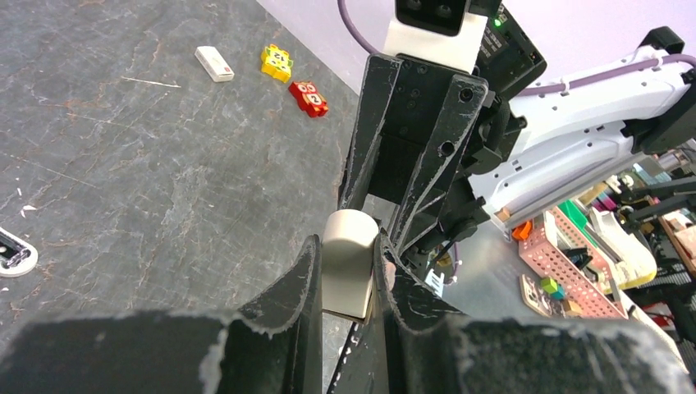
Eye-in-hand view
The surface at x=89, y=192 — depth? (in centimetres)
33.9 cm
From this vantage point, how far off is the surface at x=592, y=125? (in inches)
15.1 in
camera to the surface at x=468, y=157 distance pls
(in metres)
0.336 m
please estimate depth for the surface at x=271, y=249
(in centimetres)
43.2 cm
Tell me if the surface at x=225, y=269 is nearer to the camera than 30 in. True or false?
true
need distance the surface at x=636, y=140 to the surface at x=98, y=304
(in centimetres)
58.8 cm
